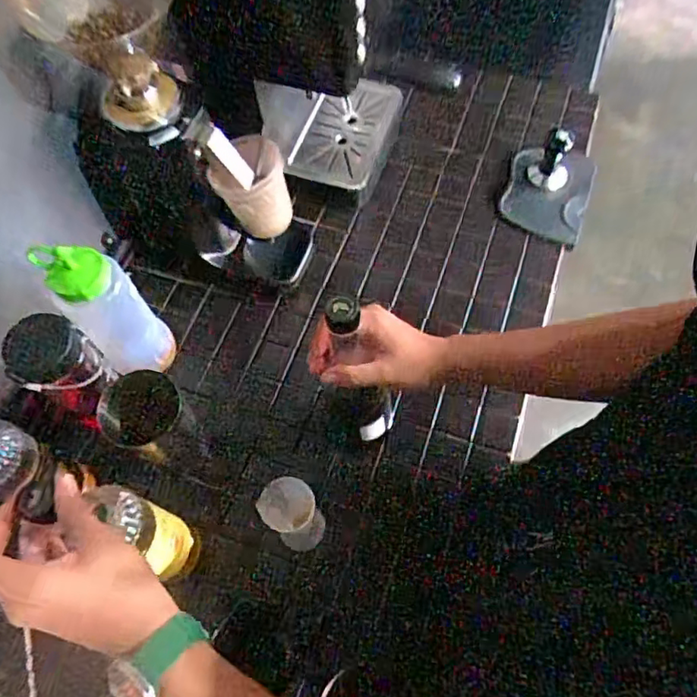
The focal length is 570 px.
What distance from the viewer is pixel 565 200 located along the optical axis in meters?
0.866

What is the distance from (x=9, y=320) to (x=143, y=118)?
0.952ft

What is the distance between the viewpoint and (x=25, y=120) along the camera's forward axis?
609mm

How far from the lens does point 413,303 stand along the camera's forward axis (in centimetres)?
83.2

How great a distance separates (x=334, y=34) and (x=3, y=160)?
0.396 metres

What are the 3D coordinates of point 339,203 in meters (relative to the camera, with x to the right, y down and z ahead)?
(-0.014, -0.220, 0.873)

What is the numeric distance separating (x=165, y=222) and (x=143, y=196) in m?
0.046

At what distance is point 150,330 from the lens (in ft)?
2.331

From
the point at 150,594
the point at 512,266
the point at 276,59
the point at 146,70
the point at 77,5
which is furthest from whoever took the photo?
the point at 512,266

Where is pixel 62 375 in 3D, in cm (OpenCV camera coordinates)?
(-30.8, 2.9, 61.8)

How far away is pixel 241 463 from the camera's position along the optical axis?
0.687 m

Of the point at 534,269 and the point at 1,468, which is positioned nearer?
the point at 1,468

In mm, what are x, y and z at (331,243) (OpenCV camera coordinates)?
(-26, -160, 872)

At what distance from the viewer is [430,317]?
83.9 centimetres

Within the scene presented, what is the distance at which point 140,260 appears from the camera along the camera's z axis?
773mm

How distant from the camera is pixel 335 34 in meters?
0.659

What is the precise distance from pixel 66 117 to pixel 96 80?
0.064 metres

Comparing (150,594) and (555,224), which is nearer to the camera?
(150,594)

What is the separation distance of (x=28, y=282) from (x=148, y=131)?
0.249m

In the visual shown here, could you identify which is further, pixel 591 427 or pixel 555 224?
pixel 555 224

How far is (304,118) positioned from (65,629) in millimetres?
654

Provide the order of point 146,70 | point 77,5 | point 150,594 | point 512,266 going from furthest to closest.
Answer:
point 512,266 > point 146,70 > point 77,5 > point 150,594

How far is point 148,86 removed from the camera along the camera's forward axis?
60.8 centimetres
